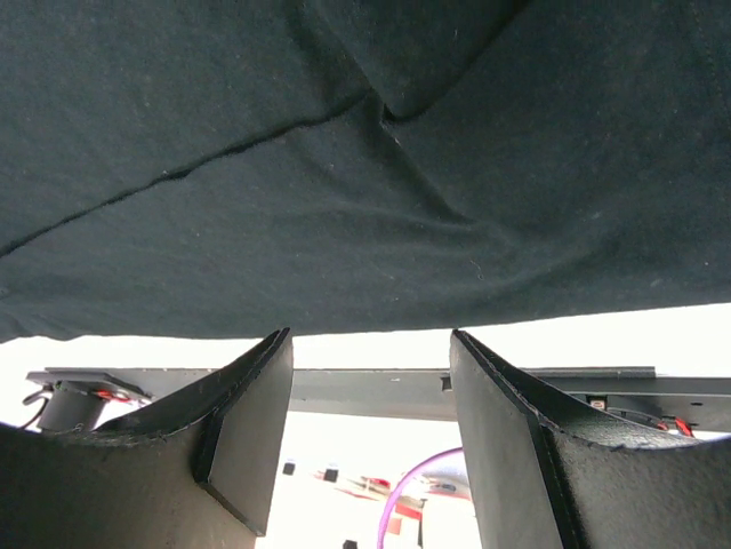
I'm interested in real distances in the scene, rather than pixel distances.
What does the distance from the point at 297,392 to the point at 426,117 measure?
35.3 centimetres

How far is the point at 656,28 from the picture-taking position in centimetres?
9.4

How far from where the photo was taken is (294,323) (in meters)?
0.260

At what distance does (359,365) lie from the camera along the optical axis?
0.332 metres

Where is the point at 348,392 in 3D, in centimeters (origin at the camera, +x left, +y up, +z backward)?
(2.2, -9.6, -38.9)

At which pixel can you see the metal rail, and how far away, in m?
(344, 390), 0.389 m

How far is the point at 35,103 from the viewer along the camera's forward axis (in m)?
0.151

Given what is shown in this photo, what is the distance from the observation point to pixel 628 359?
24.5 cm

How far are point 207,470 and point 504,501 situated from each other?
0.055 meters

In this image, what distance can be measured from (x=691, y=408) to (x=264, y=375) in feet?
0.925

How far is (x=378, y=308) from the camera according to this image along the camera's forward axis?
22.9 centimetres

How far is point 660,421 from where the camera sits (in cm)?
29.3

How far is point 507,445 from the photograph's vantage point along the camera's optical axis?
0.277 feet

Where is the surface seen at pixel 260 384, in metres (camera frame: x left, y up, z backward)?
(0.026, -0.024, -0.103)

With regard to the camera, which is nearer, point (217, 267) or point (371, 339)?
point (217, 267)

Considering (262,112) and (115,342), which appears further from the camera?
(115,342)

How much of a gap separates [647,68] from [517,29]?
32 millimetres

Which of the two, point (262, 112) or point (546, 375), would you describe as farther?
point (546, 375)

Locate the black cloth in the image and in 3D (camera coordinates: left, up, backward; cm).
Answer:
(344, 172), at (1.0, 3.6, -14.8)
